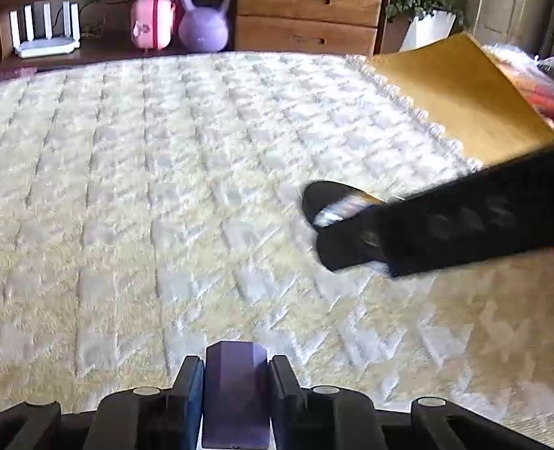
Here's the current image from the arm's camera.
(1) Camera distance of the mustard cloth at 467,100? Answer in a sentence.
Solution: The mustard cloth at 467,100 appears at a camera distance of 55.5 centimetres.
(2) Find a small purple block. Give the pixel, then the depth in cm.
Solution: 235,414, 12.6 centimetres
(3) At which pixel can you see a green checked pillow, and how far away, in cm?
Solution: I can't answer that: there isn't a green checked pillow in the photo.
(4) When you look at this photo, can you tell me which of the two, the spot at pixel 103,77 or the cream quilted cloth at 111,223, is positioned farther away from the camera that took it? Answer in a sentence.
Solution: Between the spot at pixel 103,77 and the cream quilted cloth at 111,223, the greater distance from the camera belongs to the spot at pixel 103,77.
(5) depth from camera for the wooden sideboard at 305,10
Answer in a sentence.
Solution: The photo places the wooden sideboard at 305,10 at a depth of 152.0 centimetres.
